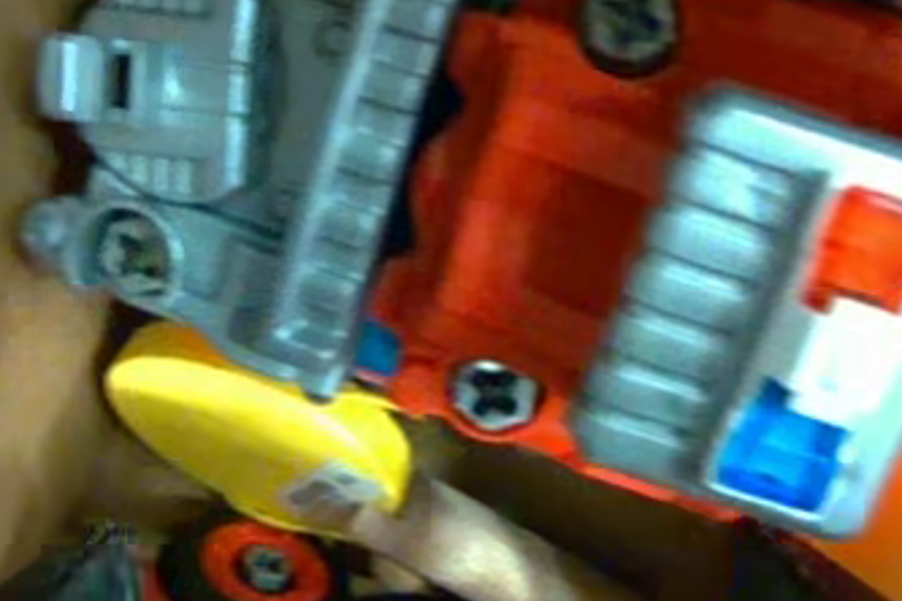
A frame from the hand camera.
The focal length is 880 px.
In standard pixel coordinates, does the wooden handle have a larger x-coordinate than the yellow disc?
A: no
B: yes
Answer: B: yes
To push the yellow disc off the nearer of the photo's left and right edges, which side of it do I poke, left or right?
A: right
B: left
Answer: A: right
Suppose the photo is turned upside down. Does the yellow disc end up nearer the bottom than the wooden handle?
A: no
B: yes
Answer: B: yes
